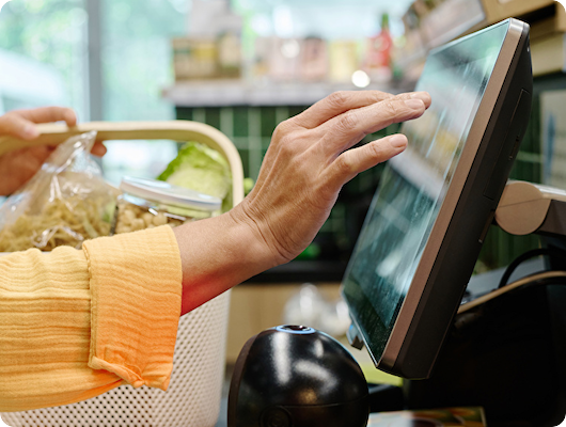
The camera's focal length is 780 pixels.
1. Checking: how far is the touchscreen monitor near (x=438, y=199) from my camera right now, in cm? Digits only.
56.5
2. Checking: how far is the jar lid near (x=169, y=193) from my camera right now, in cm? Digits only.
67.7
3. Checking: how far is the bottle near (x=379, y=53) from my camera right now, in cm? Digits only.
200.8
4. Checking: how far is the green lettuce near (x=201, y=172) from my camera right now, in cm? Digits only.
81.8
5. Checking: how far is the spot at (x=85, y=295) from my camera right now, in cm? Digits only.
57.1
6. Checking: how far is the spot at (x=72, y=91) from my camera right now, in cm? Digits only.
257.5
